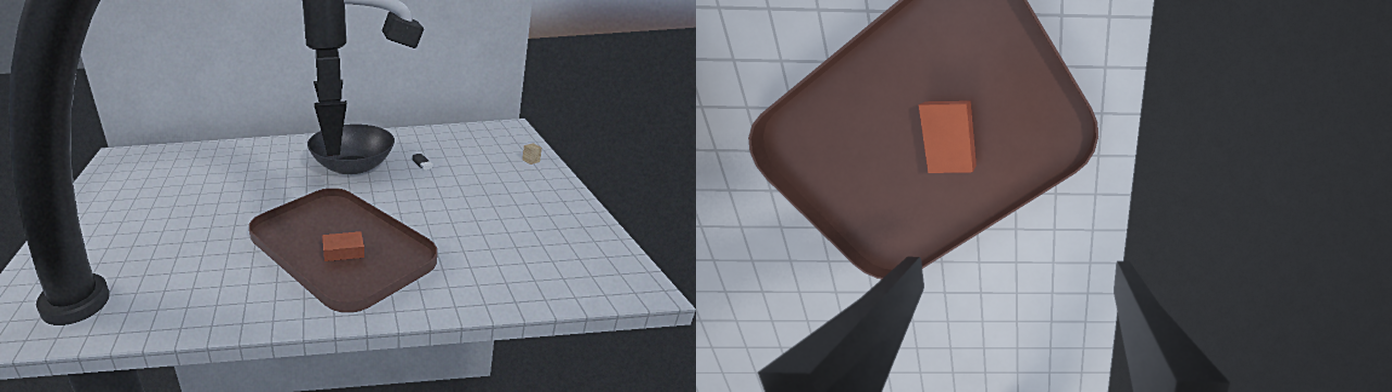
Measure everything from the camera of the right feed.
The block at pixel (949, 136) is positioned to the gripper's left.
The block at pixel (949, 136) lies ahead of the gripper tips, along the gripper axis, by 7.5 inches.
